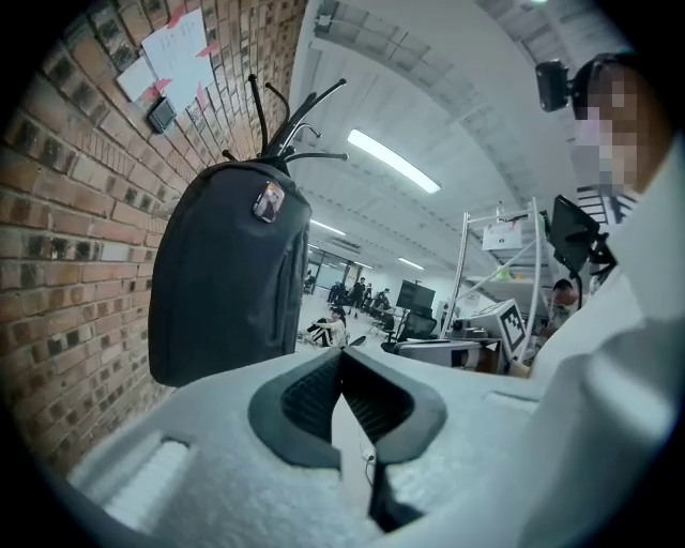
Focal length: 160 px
Query: How far apart are point column 412, row 138 and the backpack @ column 226, row 279 in real space, point to point? Tell me briefly.
Result: I get 2.21m.
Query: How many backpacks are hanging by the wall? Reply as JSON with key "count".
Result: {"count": 1}
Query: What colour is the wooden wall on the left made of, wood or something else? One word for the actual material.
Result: Brick
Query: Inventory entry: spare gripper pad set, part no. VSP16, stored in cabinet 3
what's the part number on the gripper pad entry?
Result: The part number is VSP16.
Query: Please give distance of point column 458, row 212 from point column 406, row 139. Tell me briefly.
Result: I get 1.68m.
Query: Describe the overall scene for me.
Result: A gripper camera looks out across a large indoor workspace with a white ceiling and strip lights. A dark backpack hangs from a rack beside a brick wall on the left, and a person in light clothing is close by on the right. Further back there are people, a screen and a white metal shelf frame.
Query: distance point column 397, row 188 and point column 325, row 275
Tell me briefly.
Result: Straight line: 2.65m.
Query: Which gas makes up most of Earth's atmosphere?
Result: Nitrogen
Query: In this image, which is closer: point column 458, row 212 or the backpack @ column 226, row 279? Tell me briefly.
Result: The closer one is the backpack @ column 226, row 279.
